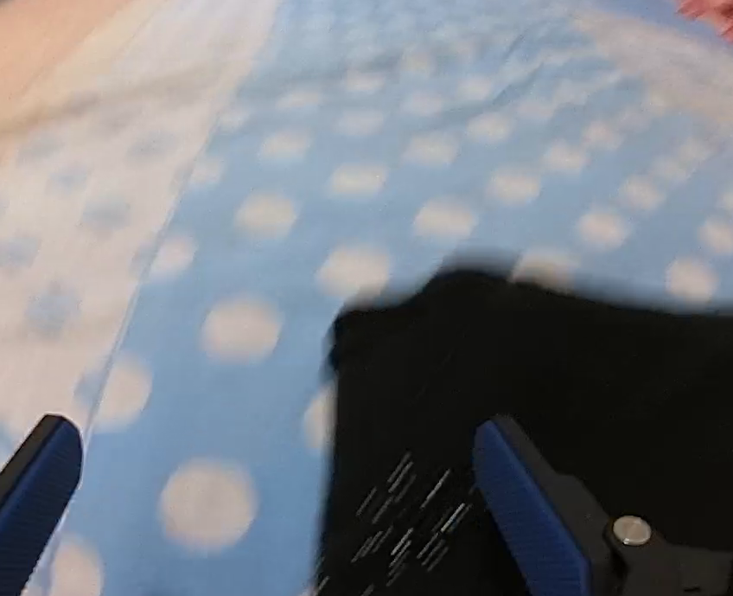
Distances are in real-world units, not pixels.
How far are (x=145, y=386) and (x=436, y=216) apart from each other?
0.164 meters

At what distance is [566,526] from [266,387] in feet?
0.436

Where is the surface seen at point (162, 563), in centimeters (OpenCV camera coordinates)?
(-5.9, 8.2, 13.7)

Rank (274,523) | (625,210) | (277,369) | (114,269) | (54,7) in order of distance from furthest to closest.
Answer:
(54,7) → (625,210) → (114,269) → (277,369) → (274,523)

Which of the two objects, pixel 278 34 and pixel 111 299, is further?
pixel 278 34

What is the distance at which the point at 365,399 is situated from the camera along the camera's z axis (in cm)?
17.8

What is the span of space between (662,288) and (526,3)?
1.936ft

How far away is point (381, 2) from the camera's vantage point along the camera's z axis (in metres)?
0.598

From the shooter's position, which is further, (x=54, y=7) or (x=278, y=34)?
(x=54, y=7)

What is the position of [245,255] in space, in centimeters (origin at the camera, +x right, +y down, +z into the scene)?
(-5.6, -2.0, 24.1)

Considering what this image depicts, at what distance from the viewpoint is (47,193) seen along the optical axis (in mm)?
273

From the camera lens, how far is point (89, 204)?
0.265 m

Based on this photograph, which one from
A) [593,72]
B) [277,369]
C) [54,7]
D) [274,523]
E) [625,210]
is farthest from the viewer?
[54,7]

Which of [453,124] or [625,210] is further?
[453,124]

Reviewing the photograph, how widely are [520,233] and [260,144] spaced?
16.7 cm

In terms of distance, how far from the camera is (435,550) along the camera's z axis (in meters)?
0.142

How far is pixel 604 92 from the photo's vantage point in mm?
420

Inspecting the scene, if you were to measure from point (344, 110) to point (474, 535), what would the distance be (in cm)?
29.7

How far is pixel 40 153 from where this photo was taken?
1.005 feet

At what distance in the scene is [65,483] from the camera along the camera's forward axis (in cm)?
8.9

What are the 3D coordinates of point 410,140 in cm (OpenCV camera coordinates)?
(3.0, -10.0, 32.8)

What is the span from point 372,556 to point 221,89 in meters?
0.355

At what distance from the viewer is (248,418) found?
18.0 centimetres
